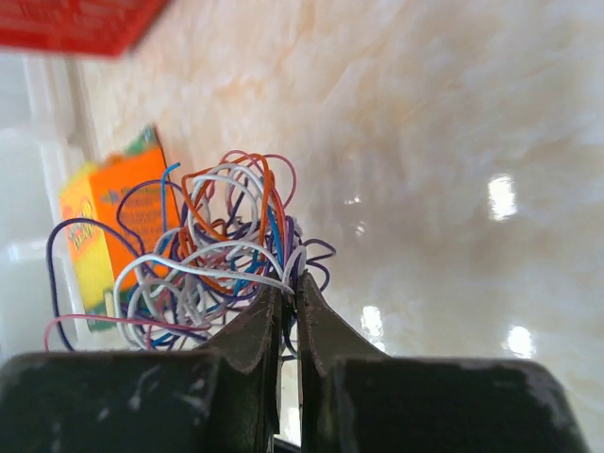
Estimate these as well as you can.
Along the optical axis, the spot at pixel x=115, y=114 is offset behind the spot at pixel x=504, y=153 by 8.5 in.
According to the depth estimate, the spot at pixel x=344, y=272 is 8.5 in from the camera.
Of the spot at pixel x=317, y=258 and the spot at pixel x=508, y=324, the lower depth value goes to the spot at pixel x=508, y=324.
